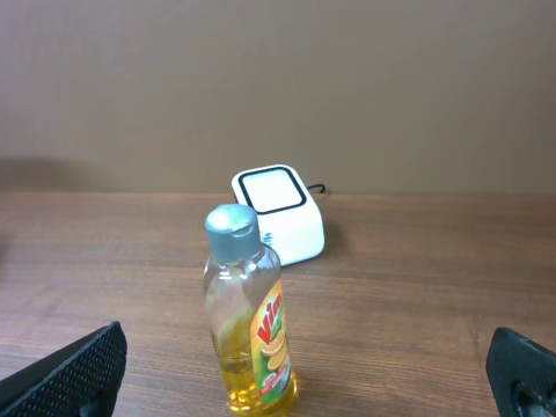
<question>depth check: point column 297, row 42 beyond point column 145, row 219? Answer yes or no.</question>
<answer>no</answer>
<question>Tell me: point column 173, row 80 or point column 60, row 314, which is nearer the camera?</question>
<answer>point column 60, row 314</answer>
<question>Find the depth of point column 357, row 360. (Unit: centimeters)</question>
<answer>approximately 31.8 centimeters</answer>
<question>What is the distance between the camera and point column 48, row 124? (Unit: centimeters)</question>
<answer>approximately 72.0 centimeters</answer>
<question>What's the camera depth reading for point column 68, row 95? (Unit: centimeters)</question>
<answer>approximately 67.8 centimeters</answer>
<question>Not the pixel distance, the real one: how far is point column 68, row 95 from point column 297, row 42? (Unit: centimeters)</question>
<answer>approximately 41.7 centimeters</answer>
